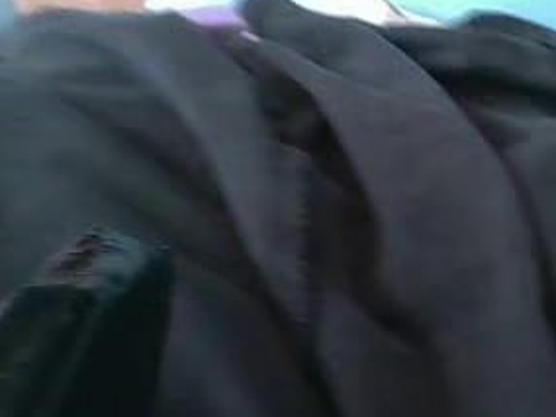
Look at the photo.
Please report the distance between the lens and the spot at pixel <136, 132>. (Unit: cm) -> 20.0 cm
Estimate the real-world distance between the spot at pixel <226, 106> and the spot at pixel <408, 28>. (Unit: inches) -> 3.6 in
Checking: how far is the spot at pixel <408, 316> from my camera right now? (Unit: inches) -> 6.7 in
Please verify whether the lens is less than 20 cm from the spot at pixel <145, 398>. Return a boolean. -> true
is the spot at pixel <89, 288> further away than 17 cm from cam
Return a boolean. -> false
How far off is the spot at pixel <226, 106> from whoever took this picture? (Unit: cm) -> 20.2 cm
